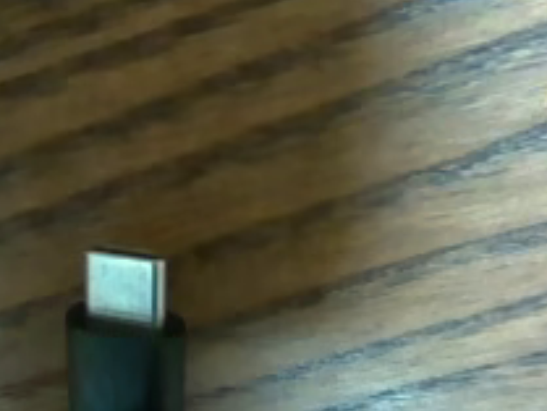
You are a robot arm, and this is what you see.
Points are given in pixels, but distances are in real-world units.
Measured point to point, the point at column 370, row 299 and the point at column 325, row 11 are three centimetres apart.
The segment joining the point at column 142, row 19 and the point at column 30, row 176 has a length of two centimetres.
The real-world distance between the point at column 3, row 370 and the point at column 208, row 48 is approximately four centimetres.
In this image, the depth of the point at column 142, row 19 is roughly eight centimetres.
